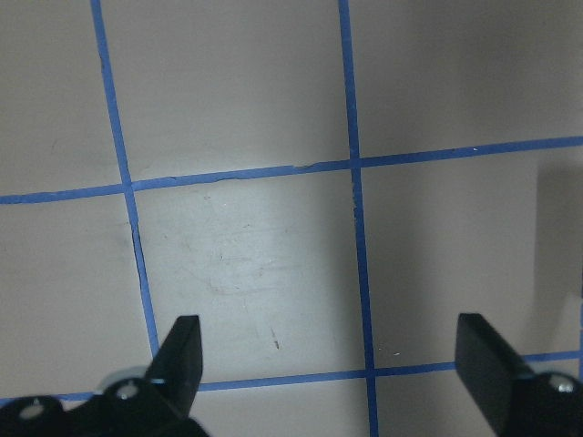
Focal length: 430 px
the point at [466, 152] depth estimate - 437mm.
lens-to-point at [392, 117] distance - 432mm.
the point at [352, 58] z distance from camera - 421mm.
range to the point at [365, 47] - 419mm.
